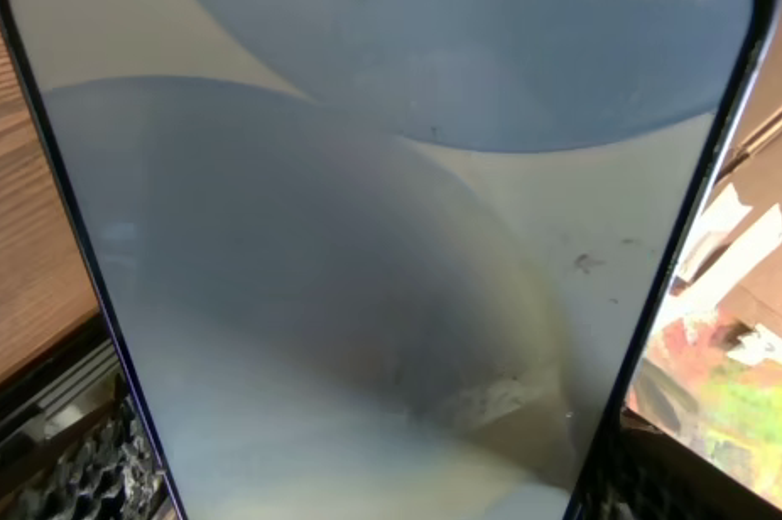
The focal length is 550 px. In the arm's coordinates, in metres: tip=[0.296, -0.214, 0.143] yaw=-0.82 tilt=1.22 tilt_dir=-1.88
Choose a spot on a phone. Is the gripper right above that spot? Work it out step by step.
Phone: at (385, 122)
Where the gripper would land: (372, 424)
Gap right in the picture ~ 0.032 m
Gap up in the picture ~ 0.041 m
Picture right, in the arm's axes = (cos(yaw), sin(yaw)) = (cos(-0.82), sin(-0.82)) = (0.682, -0.731)
Picture up, in the arm's axes = (-sin(yaw), cos(yaw)) = (0.731, 0.682)
Move = gap right * picture right + gap up * picture up = 0.032 * (0.682, -0.731) + 0.041 * (0.731, 0.682) = (0.052, 0.005) m
Target = tip + move = (0.296, -0.214) + (0.052, 0.005) = (0.348, -0.209) m
Length of the move = sqrt(0.052**2 + 0.005**2) = 0.052 m
Lined up (within 0.02 m)? 0.052 >= 0.02, so no
